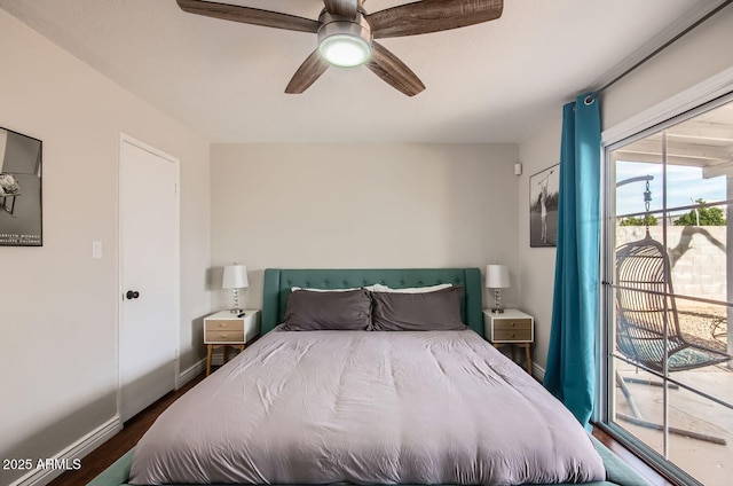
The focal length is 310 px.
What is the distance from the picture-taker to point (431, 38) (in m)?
1.67

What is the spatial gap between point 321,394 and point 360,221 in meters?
2.04

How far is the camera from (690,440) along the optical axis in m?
1.74

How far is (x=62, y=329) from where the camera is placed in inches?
70.2

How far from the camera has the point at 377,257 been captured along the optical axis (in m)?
3.31

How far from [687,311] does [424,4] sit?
6.76ft

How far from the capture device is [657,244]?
6.09 ft

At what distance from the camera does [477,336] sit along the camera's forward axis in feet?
8.46

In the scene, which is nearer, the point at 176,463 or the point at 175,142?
the point at 176,463

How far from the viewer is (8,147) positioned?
1535 mm

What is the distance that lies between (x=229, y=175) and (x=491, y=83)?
106 inches

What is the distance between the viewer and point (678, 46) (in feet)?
5.31

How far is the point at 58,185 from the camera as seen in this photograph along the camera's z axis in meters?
1.79

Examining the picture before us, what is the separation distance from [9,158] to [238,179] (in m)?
1.87

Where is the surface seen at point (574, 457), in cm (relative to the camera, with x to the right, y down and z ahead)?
(80, 83, 119)

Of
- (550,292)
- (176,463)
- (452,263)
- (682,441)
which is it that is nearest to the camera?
(176,463)

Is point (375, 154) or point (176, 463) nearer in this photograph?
point (176, 463)

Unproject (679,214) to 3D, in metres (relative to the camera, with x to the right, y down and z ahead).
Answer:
(1.75, -0.16, 1.72)

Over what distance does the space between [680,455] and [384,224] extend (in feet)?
8.64

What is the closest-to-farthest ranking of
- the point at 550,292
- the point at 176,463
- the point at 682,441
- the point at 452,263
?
the point at 176,463
the point at 682,441
the point at 550,292
the point at 452,263

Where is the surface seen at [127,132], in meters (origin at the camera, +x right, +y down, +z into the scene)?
(-1.76, -0.82, 2.27)

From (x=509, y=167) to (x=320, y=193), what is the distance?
205cm

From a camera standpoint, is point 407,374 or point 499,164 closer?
point 407,374
